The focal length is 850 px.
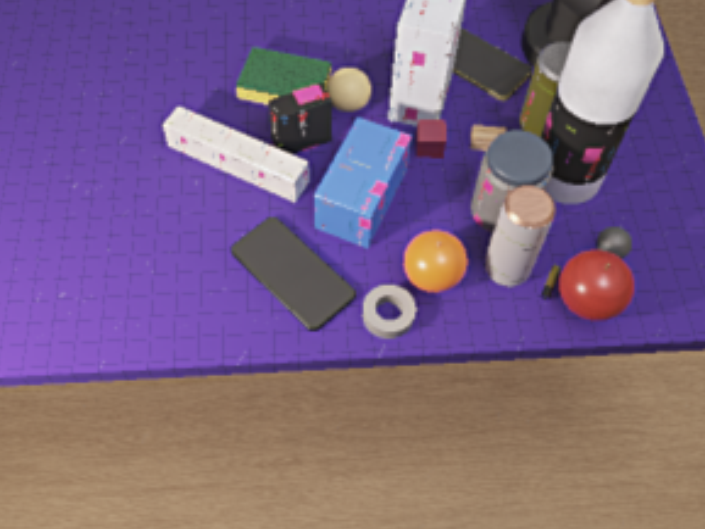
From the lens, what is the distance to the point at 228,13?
3.924 feet

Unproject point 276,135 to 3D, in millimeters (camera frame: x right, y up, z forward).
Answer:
(-93, 160, 1039)

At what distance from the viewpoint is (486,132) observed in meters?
1.071

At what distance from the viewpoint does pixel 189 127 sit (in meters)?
1.037

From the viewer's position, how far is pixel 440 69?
39.46 inches

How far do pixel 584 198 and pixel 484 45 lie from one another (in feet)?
0.891

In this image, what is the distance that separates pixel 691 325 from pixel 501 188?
0.865 feet

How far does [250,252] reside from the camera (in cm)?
99.4

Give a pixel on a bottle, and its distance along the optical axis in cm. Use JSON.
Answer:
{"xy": [601, 88], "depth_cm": 87.2}

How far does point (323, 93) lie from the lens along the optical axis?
1021 mm

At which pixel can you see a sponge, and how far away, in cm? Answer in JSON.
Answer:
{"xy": [279, 74], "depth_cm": 110.7}

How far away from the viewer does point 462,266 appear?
94.8cm

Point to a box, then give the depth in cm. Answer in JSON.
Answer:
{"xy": [425, 47], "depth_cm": 97.8}

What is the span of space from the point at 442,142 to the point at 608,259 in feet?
0.819

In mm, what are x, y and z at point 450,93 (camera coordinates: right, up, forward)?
(130, 229, 1132)

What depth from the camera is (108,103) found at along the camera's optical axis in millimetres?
1109
